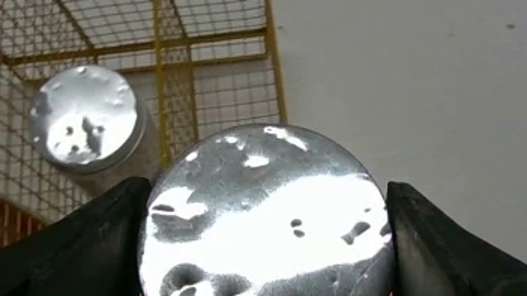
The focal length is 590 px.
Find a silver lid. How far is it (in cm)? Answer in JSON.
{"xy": [268, 244], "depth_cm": 12.2}
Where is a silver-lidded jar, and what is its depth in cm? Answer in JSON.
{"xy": [92, 126], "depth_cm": 29.9}
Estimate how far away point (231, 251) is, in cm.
12.1
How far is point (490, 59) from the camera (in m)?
0.52
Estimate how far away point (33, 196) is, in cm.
47.0
